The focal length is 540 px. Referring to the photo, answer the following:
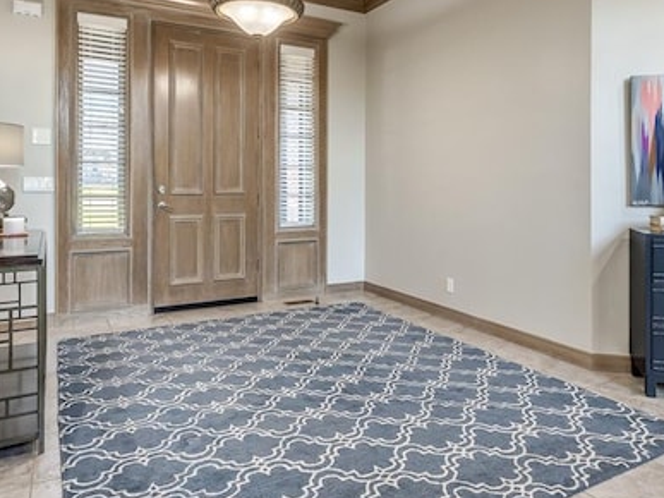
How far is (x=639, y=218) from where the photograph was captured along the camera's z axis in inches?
126

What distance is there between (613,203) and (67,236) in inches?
161

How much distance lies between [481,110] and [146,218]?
2.99 m

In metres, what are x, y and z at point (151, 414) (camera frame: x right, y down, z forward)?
(-0.88, 0.81, 2.83)

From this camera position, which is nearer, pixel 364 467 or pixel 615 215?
pixel 364 467

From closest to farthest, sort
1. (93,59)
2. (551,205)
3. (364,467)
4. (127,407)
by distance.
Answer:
(364,467), (127,407), (551,205), (93,59)

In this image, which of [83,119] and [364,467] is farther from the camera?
[83,119]

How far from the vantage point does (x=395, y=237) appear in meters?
5.33

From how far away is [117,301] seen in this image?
15.7 ft

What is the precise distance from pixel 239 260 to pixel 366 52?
8.47ft

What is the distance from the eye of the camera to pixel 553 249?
11.7ft

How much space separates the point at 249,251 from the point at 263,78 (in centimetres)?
170

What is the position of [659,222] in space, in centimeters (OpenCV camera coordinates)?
(190, -16, 298)

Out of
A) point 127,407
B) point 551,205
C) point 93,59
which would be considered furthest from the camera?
point 93,59

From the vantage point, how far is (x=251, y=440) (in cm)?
255

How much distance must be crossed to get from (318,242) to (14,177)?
2.72 m

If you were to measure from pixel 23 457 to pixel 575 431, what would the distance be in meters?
2.43

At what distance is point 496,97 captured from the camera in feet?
12.9

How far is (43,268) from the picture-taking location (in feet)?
7.97

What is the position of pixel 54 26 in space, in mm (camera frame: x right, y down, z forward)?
(-2228, -1797, 4295)

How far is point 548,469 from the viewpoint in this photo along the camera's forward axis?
2224mm

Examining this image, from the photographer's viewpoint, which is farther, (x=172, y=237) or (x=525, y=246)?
(x=172, y=237)

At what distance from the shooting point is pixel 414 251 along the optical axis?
16.6 feet
